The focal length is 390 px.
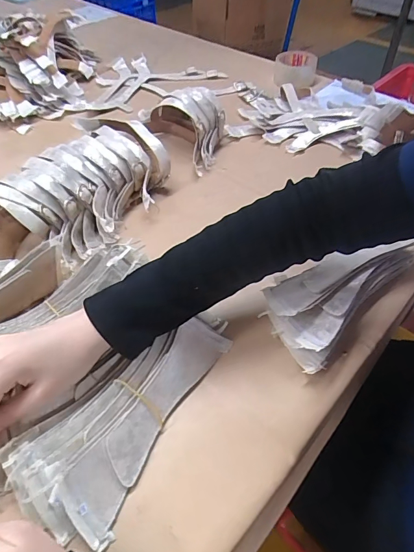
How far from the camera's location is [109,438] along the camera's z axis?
0.33m

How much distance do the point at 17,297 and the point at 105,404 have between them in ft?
0.58

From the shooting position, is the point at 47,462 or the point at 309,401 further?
the point at 309,401

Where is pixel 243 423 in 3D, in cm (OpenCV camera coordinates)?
(3.4, 14.0, 37.5)

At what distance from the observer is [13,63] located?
2.532 ft

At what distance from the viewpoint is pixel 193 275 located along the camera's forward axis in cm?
36.9

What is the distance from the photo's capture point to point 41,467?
31.4 centimetres

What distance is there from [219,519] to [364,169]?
0.32m

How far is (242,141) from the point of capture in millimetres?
723

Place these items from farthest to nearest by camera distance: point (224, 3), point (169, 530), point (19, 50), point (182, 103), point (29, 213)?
point (224, 3) > point (19, 50) > point (182, 103) > point (29, 213) > point (169, 530)

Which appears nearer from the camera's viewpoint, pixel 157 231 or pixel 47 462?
pixel 47 462

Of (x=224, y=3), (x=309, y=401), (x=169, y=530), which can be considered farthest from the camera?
(x=224, y=3)

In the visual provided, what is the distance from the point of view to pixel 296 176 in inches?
26.93

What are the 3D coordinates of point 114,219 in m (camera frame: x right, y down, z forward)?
(-0.130, -0.080, 0.549)

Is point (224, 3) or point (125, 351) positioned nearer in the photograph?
point (125, 351)

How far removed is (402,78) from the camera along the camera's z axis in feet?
3.45

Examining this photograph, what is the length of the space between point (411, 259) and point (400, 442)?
23.5cm

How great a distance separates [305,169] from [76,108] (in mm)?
487

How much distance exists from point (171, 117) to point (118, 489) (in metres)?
0.61

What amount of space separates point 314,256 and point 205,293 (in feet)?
0.41

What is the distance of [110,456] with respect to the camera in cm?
33.1

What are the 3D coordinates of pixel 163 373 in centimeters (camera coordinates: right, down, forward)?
(-4.1, 9.3, 37.5)

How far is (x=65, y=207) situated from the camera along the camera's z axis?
51.1cm
